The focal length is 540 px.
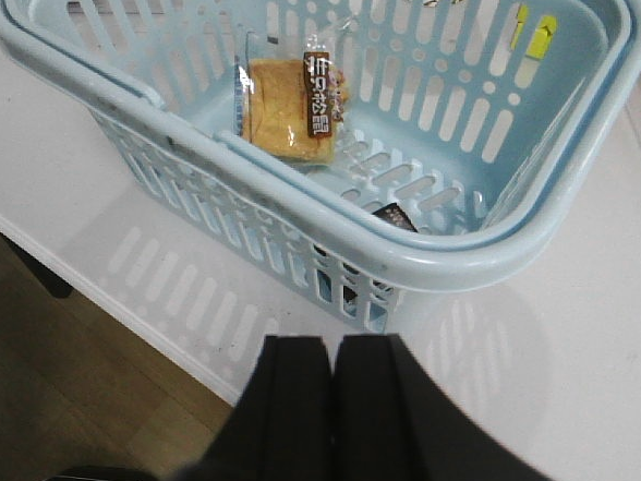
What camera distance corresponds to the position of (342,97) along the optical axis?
15.83 inches

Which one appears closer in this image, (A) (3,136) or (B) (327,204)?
(B) (327,204)

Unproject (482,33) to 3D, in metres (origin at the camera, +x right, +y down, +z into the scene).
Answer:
(0.106, -0.136, 0.352)

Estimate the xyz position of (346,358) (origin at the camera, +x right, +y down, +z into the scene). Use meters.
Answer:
(0.005, 0.023, 0.105)

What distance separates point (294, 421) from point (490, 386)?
0.315m

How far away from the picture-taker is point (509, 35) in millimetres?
341

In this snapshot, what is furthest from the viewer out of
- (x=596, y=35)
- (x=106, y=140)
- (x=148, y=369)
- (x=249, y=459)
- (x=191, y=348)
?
(x=148, y=369)

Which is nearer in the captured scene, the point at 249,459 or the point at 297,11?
the point at 249,459

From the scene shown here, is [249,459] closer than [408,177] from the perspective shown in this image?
Yes

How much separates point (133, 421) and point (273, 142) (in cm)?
90.0

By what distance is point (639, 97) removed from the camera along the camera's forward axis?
495 mm

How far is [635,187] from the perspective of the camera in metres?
0.449

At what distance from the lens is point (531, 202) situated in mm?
217

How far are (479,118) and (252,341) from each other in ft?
0.776

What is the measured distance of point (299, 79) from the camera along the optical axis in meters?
0.406

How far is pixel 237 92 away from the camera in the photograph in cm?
41.6

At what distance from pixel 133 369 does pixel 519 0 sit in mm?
1077

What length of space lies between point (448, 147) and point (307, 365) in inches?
14.43

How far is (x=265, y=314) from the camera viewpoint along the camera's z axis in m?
0.392

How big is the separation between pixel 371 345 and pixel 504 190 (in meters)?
0.316

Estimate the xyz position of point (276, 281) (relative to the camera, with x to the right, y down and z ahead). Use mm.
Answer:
(-33, 31, 404)

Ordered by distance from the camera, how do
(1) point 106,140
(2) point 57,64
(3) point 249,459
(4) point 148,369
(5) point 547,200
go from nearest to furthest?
(3) point 249,459 → (5) point 547,200 → (2) point 57,64 → (1) point 106,140 → (4) point 148,369

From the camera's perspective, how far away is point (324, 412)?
0.088 metres
